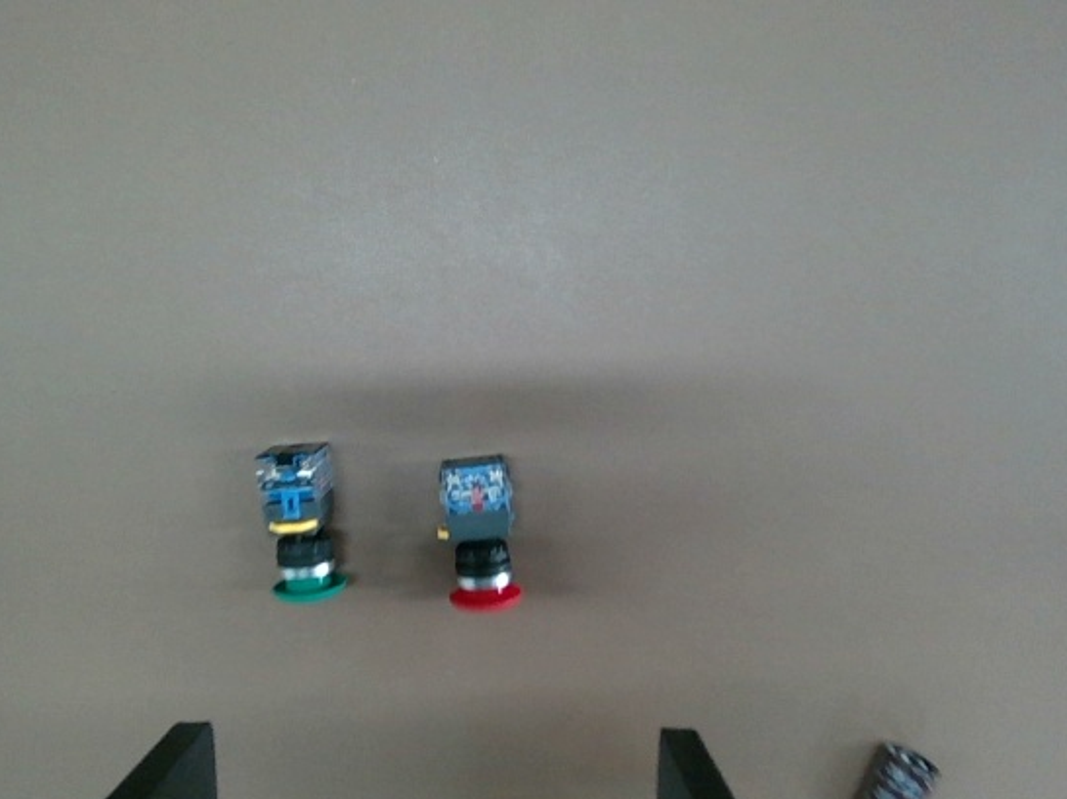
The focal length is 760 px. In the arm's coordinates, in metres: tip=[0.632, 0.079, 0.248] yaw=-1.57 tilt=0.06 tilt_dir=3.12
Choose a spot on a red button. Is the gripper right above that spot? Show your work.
Red button: pixel (487, 598)
Going straight down, the gripper lands at: (468, 515)
Offset right in the image ≈ 0.009 m
Offset up in the image ≈ -0.045 m
Image right, in the arm's axes = (cos(yaw), sin(yaw)) = (cos(-1.57), sin(-1.57)) = (0.001, -1.000)
Image up, in the arm's axes = (-sin(yaw), cos(yaw)) = (1.000, 0.001)
Move = offset right × image right + offset up × image up = 0.009 × (0.001, -1.000) + (-0.045) × (1.000, 0.001) = (-0.045, -0.009) m
New position = tip + move = (0.632, 0.079) + (-0.045, -0.009) = (0.587, 0.070) m
Distance to move = √((-0.045)² + (-0.009)²) = 0.046 m
Lined up (within 0.02 m)? 0.046 ≥ 0.02, so no
